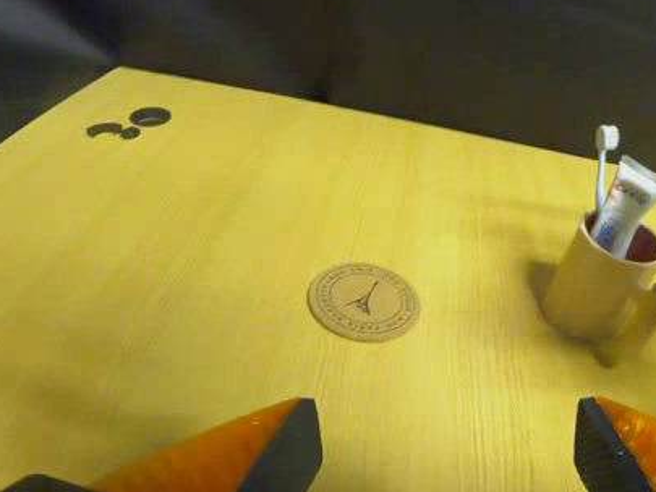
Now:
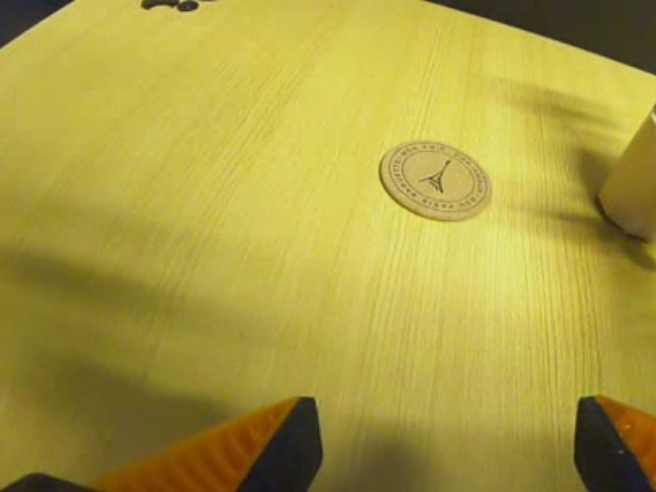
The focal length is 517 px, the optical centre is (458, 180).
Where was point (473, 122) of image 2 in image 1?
[405, 239]
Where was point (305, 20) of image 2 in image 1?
[242, 140]
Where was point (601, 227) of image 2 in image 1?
[540, 332]
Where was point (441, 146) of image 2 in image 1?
[369, 268]
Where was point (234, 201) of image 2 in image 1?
[170, 329]
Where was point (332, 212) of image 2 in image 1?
[262, 338]
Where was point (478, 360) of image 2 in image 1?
[405, 474]
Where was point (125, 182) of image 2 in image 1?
[73, 311]
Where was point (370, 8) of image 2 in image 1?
[306, 122]
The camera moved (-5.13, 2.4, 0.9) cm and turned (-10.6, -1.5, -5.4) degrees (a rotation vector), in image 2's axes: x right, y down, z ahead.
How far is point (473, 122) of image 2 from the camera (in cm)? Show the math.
Match in image 1: (405, 239)
Lens distortion: too large to triangulate
Depth by eye ≈ 46.8 cm
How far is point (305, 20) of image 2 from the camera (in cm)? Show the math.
Match in image 1: (242, 140)
Lens distortion: too large to triangulate
Depth by eye ≈ 51.9 cm
